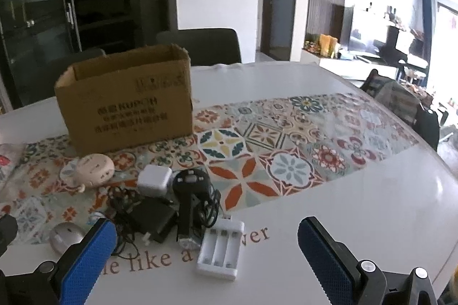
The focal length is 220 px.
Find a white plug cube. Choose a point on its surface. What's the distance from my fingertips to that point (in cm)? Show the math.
Where the fingertips would meet: pixel (208, 217), depth ≈ 12.9 cm
White plug cube: pixel (153, 180), depth ≈ 30.2 cm
Forward = object depth - fingertip depth = 30.2 - 12.9 = 17.3 cm
Right of the fingertips ≈ -7.4 cm
Down from the fingertips ≈ -0.3 cm
Straight-line distance = √(forward² + right² + down²) = √(17.3² + (-7.4)² + (-0.3)²) = 18.8 cm
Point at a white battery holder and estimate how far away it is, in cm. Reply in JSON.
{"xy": [220, 251], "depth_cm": 24.7}
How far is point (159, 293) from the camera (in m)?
0.210
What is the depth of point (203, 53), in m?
0.866
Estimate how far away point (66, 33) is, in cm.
117.4
